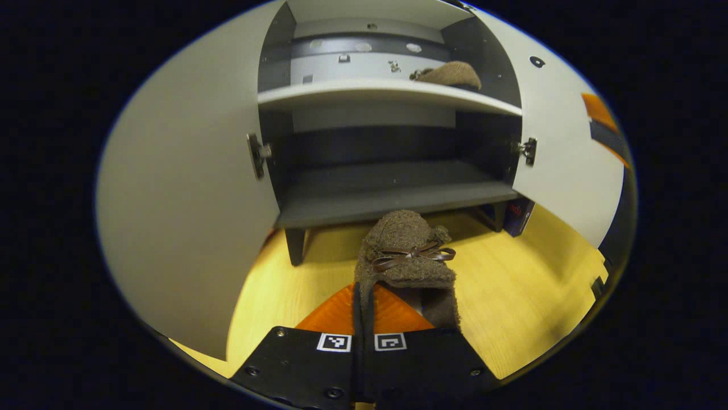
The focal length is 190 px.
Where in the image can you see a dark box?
(518, 213)

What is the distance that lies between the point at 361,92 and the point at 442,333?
0.998 feet

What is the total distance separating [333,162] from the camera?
49.0 centimetres

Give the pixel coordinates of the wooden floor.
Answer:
(512,296)

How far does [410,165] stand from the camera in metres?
0.44

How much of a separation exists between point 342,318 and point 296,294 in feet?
0.68

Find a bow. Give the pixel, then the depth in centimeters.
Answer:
[406, 256], 14.0 centimeters

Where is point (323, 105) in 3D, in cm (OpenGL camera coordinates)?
(-9.3, 26.8, -34.3)

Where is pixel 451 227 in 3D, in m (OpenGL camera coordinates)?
(0.202, -0.048, -0.387)

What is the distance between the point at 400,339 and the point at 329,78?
563 mm

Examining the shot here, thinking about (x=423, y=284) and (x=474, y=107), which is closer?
(x=423, y=284)

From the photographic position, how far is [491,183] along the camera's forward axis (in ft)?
1.06

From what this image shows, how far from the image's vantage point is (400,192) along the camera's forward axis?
1.009 ft

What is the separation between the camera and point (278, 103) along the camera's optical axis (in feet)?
0.67

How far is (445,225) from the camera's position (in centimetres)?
39.6

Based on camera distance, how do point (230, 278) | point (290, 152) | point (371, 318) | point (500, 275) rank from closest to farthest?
point (371, 318)
point (230, 278)
point (500, 275)
point (290, 152)

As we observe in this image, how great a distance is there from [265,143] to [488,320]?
1.474 feet

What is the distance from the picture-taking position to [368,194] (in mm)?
305

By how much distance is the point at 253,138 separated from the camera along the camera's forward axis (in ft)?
0.55

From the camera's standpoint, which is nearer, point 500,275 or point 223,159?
point 223,159
